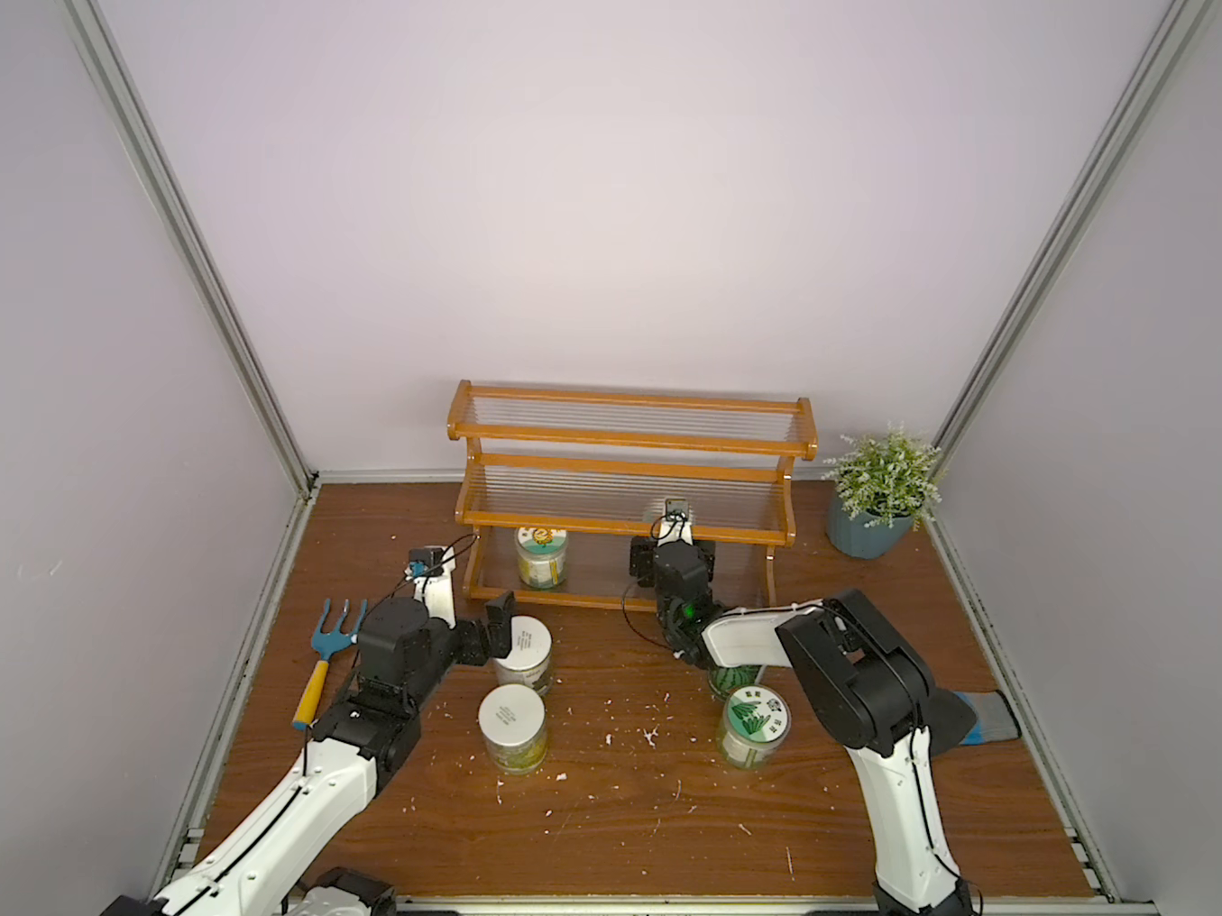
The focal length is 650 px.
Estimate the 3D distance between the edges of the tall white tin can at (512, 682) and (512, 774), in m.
0.120
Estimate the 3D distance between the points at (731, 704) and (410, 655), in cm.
43.8
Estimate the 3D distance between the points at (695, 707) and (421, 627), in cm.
47.6
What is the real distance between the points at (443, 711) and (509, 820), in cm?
18.1
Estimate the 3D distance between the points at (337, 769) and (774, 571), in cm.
72.2
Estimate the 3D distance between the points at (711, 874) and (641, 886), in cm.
8.6
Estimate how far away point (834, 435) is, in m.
1.036
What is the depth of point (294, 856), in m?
0.491
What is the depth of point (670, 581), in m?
0.827
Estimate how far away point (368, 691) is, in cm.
63.3
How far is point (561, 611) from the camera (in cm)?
103.9
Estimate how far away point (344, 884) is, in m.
0.659
